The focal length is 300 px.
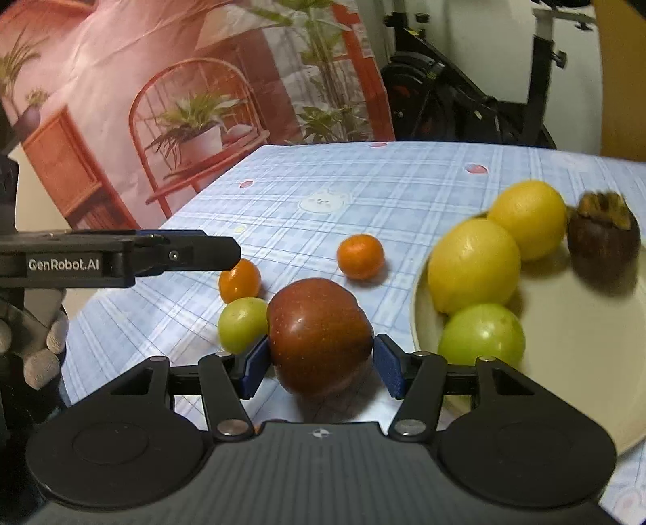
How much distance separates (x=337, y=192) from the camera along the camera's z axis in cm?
36.1

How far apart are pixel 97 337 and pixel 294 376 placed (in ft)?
1.115

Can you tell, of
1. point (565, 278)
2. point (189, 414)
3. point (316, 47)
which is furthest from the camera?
point (316, 47)

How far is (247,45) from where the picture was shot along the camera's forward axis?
2.453 ft

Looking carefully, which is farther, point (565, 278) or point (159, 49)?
point (159, 49)

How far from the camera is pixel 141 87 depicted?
0.666 meters

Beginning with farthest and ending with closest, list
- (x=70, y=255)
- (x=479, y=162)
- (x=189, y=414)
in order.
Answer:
(x=479, y=162) → (x=189, y=414) → (x=70, y=255)

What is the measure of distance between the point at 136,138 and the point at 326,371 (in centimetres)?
93.8

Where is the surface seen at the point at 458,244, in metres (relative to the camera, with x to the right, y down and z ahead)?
(0.078, -0.014, 0.159)

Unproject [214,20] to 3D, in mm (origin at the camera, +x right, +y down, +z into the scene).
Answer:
(-323, -761, 655)

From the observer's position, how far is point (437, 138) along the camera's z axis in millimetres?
1088

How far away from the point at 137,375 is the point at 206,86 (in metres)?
0.956

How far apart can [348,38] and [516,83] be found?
685mm

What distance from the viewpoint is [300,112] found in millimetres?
955

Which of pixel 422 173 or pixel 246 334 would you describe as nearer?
pixel 246 334

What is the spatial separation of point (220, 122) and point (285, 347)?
0.924m

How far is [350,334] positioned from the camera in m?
0.131

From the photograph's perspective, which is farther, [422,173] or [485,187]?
[422,173]

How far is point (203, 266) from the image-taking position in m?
0.145

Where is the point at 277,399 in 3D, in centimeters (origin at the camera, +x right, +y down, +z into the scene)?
(-2.8, 8.6, 18.4)

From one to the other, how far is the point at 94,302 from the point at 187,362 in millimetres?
292

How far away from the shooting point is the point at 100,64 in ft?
1.818

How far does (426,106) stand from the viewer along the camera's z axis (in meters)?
1.012
